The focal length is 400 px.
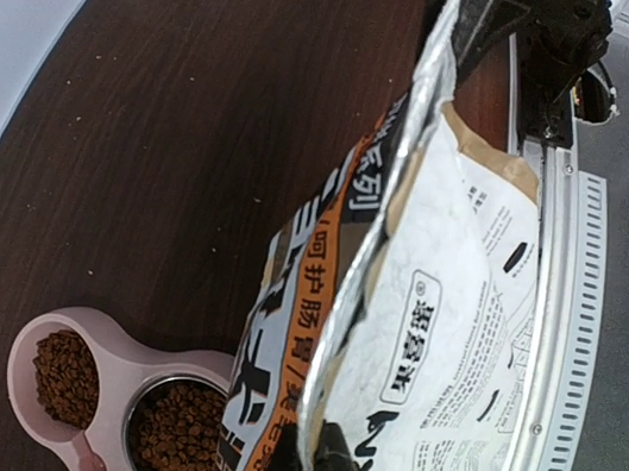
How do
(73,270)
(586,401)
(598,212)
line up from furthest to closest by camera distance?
(73,270) → (598,212) → (586,401)

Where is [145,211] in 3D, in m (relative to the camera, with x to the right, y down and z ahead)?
(-0.186, -0.027, 0.415)

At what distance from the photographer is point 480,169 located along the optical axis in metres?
0.157

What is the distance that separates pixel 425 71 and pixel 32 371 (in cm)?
44.9

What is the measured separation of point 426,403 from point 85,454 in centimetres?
33.7

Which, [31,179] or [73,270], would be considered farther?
[31,179]

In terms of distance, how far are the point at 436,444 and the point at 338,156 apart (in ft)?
1.041

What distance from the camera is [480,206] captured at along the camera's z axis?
0.516ft

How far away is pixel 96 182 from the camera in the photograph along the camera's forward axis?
0.433 metres

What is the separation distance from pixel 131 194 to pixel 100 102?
0.542 feet

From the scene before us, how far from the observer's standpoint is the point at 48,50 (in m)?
0.531

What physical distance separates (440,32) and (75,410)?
0.414 meters

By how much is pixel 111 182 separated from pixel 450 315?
0.427 metres

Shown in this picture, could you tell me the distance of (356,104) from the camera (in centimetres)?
43.0

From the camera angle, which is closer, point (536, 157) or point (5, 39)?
point (536, 157)

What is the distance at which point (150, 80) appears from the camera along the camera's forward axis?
473mm

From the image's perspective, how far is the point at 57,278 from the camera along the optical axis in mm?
401

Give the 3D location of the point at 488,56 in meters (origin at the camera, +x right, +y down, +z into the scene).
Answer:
(0.220, -0.225, 0.439)

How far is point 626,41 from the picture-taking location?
17.05 inches

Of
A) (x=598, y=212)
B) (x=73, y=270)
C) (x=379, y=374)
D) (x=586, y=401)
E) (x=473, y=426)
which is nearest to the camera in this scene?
(x=379, y=374)

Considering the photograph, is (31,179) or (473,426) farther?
(31,179)

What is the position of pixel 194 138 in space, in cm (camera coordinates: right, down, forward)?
(-13.7, -11.1, 43.6)

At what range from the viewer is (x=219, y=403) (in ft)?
1.029
